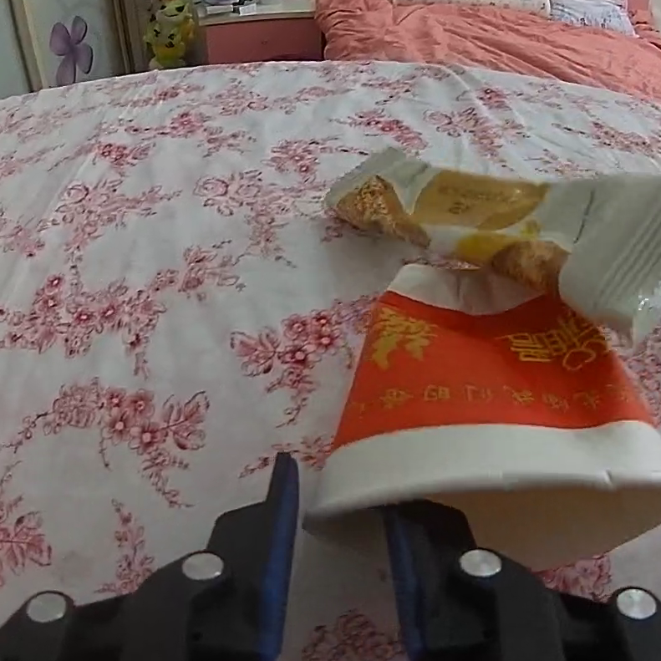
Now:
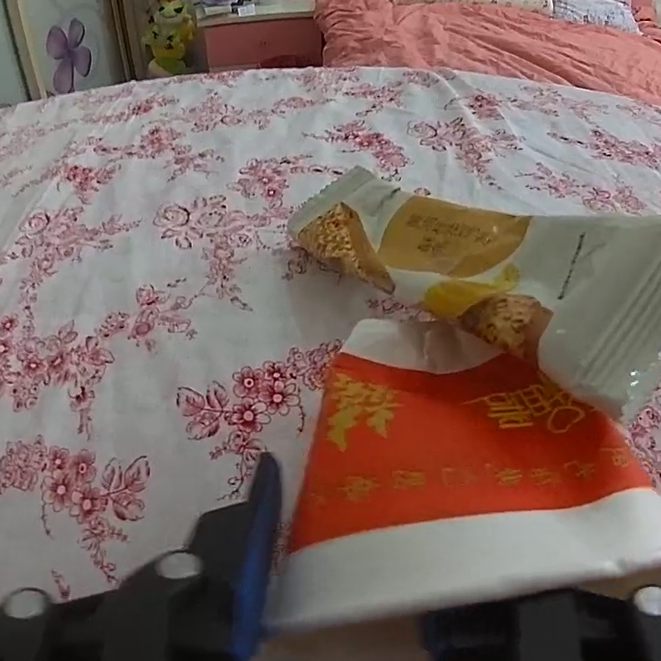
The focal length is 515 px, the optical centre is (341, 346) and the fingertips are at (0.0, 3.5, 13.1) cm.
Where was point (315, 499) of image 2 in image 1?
[358, 407]
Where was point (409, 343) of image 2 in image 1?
[446, 286]
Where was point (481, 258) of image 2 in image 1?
[506, 216]
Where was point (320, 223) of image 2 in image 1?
[357, 193]
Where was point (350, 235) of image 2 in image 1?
[386, 202]
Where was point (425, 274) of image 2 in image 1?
[457, 228]
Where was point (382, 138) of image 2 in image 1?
[401, 124]
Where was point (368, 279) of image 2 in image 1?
[405, 236]
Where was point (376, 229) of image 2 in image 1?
[409, 197]
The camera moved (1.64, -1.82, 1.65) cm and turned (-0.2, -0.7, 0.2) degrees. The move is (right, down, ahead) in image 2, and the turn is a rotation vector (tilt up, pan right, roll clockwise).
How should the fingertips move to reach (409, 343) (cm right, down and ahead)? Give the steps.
Match in image 1: (446, 286)
Lens distortion: small
Corrected for the turn = (446, 286) rotated by (0.2, 0.7, -0.2) degrees = (452, 284)
Disparity in y = 284 - 343 = -59 px
Pixels from centre = 284 - 346 = -62 px
Depth = (focal length * move down - pixels from centre * move ahead) / disparity = (515 * (-1.82) - (-62) * 1.65) / (-59) = (-937.3 - (-102.3)) / (-59) = -835 / (-59) = 14.2 cm
Right of the camera = (x - centre x) * depth / focal length = (409 - 341) * 14.2 / 515 = 1.9 cm
Down from the camera = (y - centre y) * depth / focal length = (343 - 346) * 14.2 / 515 = -0.1 cm
From the fingertips = (right, down, depth) - fingertips = (1.9, -0.1, 14.2) - (0.0, 3.5, 13.1) = (1.9, -3.6, 1.1) cm
Would closing now pinch that exact spot? no
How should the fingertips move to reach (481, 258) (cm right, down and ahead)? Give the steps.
Match in image 1: (506, 216)
Lens distortion: too large to triangulate
Estimated depth ~ 13.6 cm
Right of the camera ~ 3.9 cm
Down from the camera ~ -2.4 cm
From the fingertips = (right, down, depth) - fingertips = (3.9, -2.4, 13.6) - (0.0, 3.5, 13.1) = (3.9, -5.9, 0.5) cm
Would closing now pinch that exact spot? no
